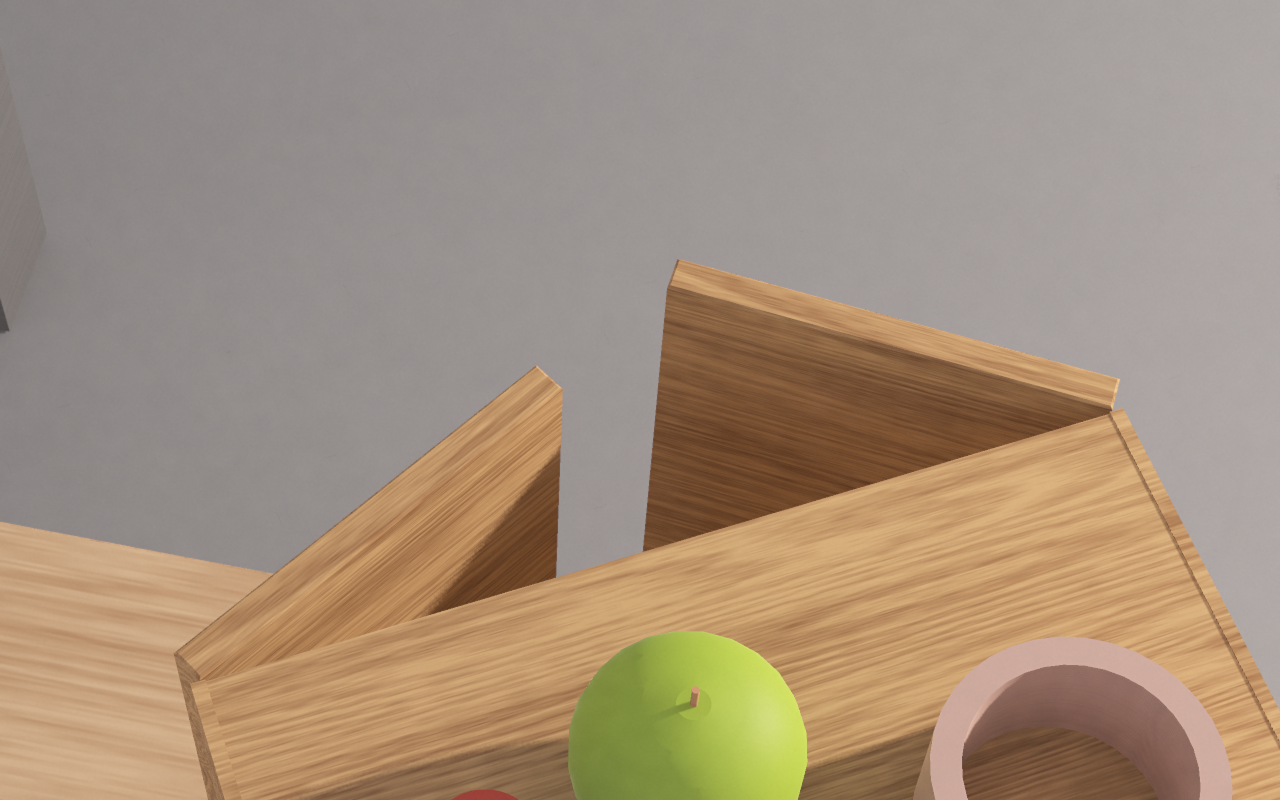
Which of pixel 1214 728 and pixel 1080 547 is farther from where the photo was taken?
pixel 1080 547

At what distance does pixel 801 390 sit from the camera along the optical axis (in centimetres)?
104.1

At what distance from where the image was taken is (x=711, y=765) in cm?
83.7

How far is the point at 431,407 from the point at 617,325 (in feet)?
0.594

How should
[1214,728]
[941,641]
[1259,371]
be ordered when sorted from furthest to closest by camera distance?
[1259,371]
[941,641]
[1214,728]

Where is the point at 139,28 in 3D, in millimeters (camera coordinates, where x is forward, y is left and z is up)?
(2518, 464, 344)

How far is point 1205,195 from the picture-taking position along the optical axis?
8.104 feet

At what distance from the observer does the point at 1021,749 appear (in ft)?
3.010

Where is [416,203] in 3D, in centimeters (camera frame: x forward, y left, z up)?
(242.8, 20.0, 17.6)

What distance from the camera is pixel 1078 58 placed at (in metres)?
2.547

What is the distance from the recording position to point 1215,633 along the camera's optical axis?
3.095ft

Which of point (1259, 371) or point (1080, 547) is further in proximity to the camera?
point (1259, 371)

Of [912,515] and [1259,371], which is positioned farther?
[1259,371]

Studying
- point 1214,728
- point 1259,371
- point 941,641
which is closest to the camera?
point 1214,728

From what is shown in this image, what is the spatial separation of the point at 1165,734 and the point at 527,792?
8.28 inches

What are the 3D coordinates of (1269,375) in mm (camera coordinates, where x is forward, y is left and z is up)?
(2372, -549, 21)

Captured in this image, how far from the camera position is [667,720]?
841 mm

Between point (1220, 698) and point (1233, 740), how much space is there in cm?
1.6

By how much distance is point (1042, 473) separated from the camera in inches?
38.35

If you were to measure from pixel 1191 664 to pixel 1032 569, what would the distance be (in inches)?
2.50

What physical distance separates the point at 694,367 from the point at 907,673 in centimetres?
17.5

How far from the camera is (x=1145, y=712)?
2.914 feet

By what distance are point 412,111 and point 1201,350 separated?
74.0cm
